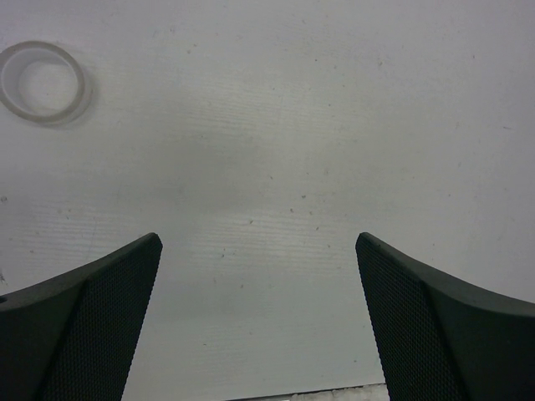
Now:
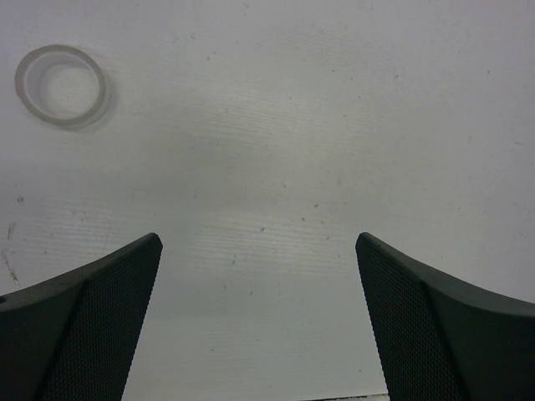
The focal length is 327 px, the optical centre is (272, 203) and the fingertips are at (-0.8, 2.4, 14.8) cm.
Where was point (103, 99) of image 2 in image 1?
[82, 95]
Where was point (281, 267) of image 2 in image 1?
[271, 259]
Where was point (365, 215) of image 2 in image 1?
[354, 205]
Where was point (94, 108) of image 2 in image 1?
[73, 104]
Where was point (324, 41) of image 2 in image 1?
[306, 30]
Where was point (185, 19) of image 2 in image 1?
[164, 12]
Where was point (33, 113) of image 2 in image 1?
[12, 110]
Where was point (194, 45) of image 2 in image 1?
[174, 38]
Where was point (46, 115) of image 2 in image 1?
[25, 112]
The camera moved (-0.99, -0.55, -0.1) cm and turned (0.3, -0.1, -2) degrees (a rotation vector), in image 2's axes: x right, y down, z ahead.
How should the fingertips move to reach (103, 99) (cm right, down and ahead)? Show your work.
Match in image 1: (82, 95)
Lens distortion: small
Without the rotation = (82, 95) rotated by (-0.3, 0.1, 2) degrees = (87, 90)
Disparity in x = 87 - 103 = -16 px
Pixels from centre = 87 - 272 = -185 px
Depth = (focal length · move right - pixels from centre · move ahead) / disparity = (327 · (-0.99) - (-185) · (-0.1)) / (-16) = (-323.73 - 18.5) / (-16) = -342.23 / (-16) = 21.4 cm
Right of the camera = (x - centre x) · depth / focal length = (103 - 272) · 21.4 / 327 = -11.1 cm
Down from the camera = (y - centre y) · depth / focal length = (99 - 203) · 21.4 / 327 = -6.8 cm
Offset = (right, down, depth) - fingertips = (-11.1, -6.8, 21.4) - (-0.8, 2.4, 14.8) = (-10.3, -9.2, 6.6) cm
Between the fingers? no
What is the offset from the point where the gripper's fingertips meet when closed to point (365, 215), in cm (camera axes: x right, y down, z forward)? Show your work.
Match in image 1: (354, 205)
Lens distortion: small
Without the rotation = (354, 205) rotated by (-0.3, 0.1, 2) degrees = (354, 210)
Disparity in x = 354 - 365 = -11 px
Pixels from centre = 354 - 272 = 82 px
Depth = (focal length · move right - pixels from centre · move ahead) / disparity = (327 · (-0.99) - 82 · (-0.1)) / (-11) = (-323.73 - (-8.2)) / (-11) = -315.53 / (-11) = 28.7 cm
Right of the camera = (x - centre x) · depth / focal length = (365 - 272) · 28.7 / 327 = 8.2 cm
Down from the camera = (y - centre y) · depth / focal length = (215 - 203) · 28.7 / 327 = 1.1 cm
Offset = (right, down, depth) - fingertips = (8.2, 1.1, 28.7) - (-0.8, 2.4, 14.8) = (9.0, -1.3, 13.9) cm
Between the fingers? no
